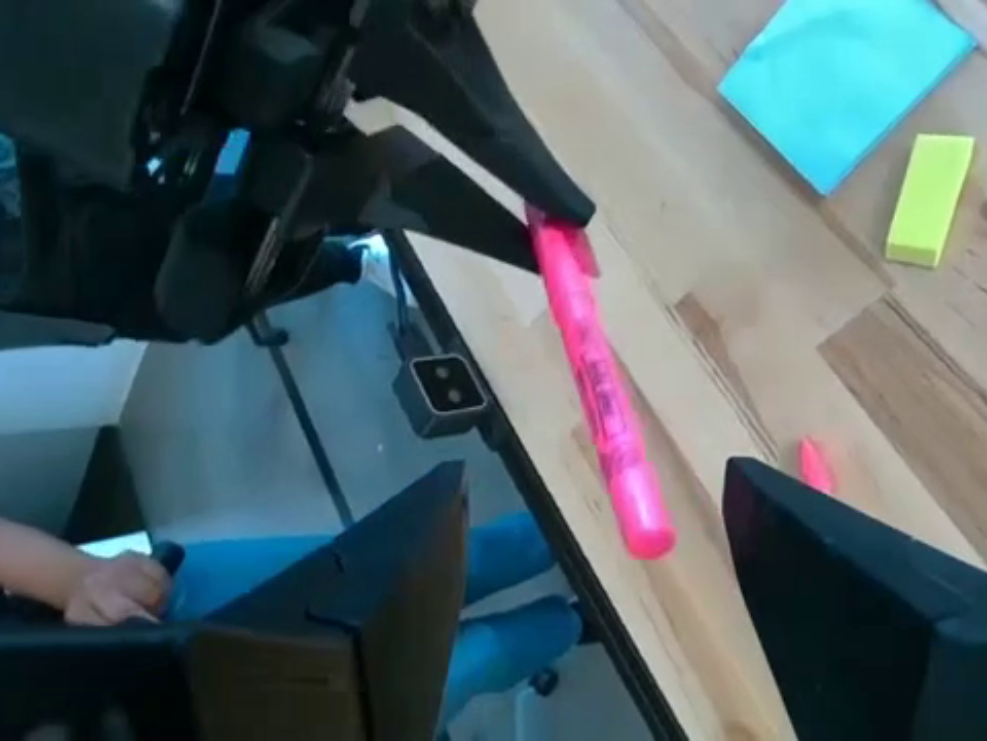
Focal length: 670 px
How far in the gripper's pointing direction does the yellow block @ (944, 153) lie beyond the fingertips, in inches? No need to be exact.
Roughly 7 inches.

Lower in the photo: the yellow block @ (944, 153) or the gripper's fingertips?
In the photo, the gripper's fingertips appear lower than the yellow block @ (944, 153).

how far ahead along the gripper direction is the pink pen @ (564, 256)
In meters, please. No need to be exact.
Roughly 0.07 meters.

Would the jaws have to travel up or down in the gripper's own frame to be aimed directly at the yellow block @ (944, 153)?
Up.

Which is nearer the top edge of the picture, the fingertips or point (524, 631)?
The fingertips are nearer the top of the picture than point (524, 631).

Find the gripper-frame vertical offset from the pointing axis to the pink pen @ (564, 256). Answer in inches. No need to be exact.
Up: 1 inch.

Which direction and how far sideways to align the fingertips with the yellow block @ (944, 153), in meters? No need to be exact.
Right: 0.15 meters.

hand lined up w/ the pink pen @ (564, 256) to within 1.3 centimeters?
No.

